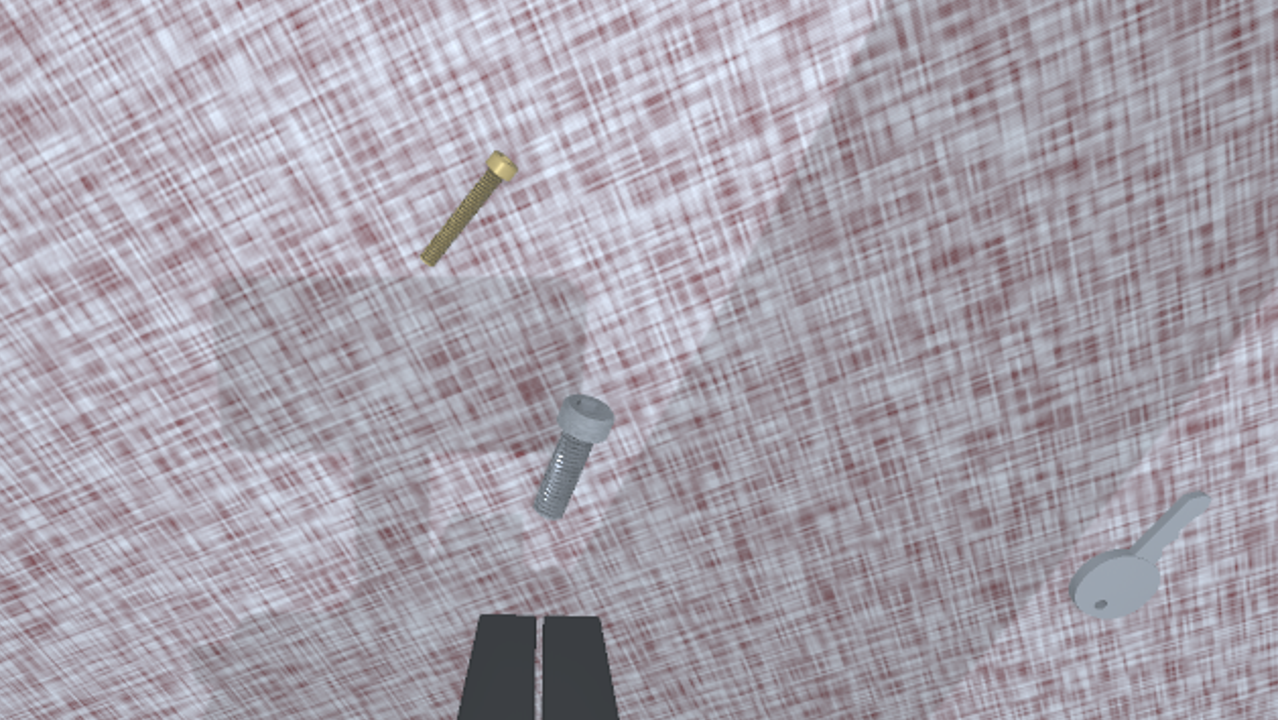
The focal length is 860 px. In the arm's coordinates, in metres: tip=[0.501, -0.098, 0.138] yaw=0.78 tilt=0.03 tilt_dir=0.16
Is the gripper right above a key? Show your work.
Key: at (1134, 566)
Going straight down, the gripper lands at: (533, 325)
Gap right in the image ≈ 0.192 m
Gap up in the image ≈ -0.082 m
Image right, in the arm's axes = (cos(yaw), sin(yaw)) = (cos(0.78), sin(0.78)) = (0.711, 0.703)
Image up, in the arm's axes = (-sin(yaw), cos(yaw)) = (-0.703, 0.711)
Move = gap right × image right + gap up × image up = 0.192 × (0.711, 0.703) + (-0.082) × (-0.703, 0.711) = (0.194, 0.077) m
New position = tip + move = (0.501, -0.098) + (0.194, 0.077) = (0.695, -0.021) m
Distance to move = √(0.194² + 0.077²) = 0.209 m
Lined up (within 0.02 m)? 0.209 ≥ 0.02, so no
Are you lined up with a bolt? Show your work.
Bolt: at (571, 452)
Going straight down, the gripper lands at: (533, 325)
Gap right in the image ≈ 0.011 m
Gap up in the image ≈ -0.034 m
Image right, in the arm's axes = (cos(yaw), sin(yaw)) = (cos(0.78), sin(0.78)) = (0.711, 0.703)
Image up, in the arm's axes = (-sin(yaw), cos(yaw)) = (-0.703, 0.711)
Move = gap right × image right + gap up × image up = 0.011 × (0.711, 0.703) + (-0.034) × (-0.703, 0.711) = (0.032, -0.016) m
New position = tip + move = (0.501, -0.098) + (0.032, -0.016) = (0.533, -0.114) m
Distance to move = √(0.032² + (-0.016)²) = 0.036 m
Lined up (within 0.02 m)? 0.036 ≥ 0.02, so no
